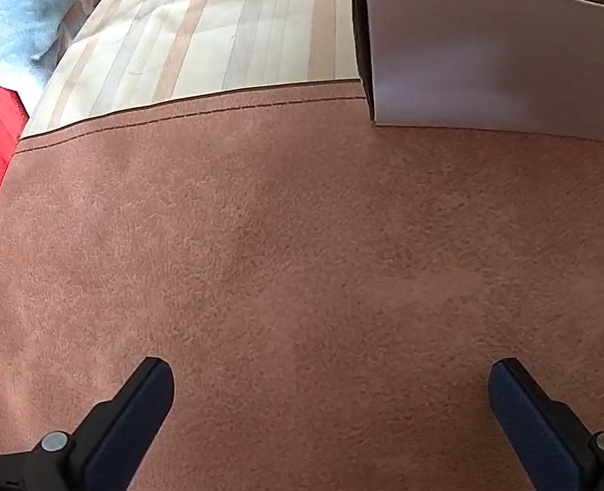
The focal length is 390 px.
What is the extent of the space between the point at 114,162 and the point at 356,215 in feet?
0.398

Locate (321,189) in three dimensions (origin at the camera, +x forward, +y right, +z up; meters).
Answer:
(0.143, 0.007, 0.021)

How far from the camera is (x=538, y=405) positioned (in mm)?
74

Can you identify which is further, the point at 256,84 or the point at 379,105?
the point at 256,84

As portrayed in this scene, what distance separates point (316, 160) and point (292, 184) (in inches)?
0.53

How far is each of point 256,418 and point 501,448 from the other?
0.084m

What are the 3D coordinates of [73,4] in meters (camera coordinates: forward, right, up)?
(0.269, -0.227, 0.233)

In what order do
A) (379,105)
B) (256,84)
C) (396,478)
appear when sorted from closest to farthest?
1. (396,478)
2. (379,105)
3. (256,84)

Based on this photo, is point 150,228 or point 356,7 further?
point 150,228

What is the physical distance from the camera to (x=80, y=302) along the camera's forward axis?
0.489ft

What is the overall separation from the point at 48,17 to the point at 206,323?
0.320m

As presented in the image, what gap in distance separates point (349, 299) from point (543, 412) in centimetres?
7.3

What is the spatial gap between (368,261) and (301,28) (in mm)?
129

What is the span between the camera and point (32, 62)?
0.254 meters

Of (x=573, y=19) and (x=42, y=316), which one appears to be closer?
(x=573, y=19)

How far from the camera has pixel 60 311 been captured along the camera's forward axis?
5.91 inches

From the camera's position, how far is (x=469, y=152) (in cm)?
13.6

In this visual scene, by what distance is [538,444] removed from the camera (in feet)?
0.226

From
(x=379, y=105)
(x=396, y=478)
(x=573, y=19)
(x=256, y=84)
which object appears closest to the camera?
(x=573, y=19)

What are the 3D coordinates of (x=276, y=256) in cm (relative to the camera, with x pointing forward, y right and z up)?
(13.8, -0.9, -0.4)

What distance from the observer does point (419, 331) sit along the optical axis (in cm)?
12.0

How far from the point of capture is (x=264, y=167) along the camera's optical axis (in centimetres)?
15.1

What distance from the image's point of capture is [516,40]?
0.296ft
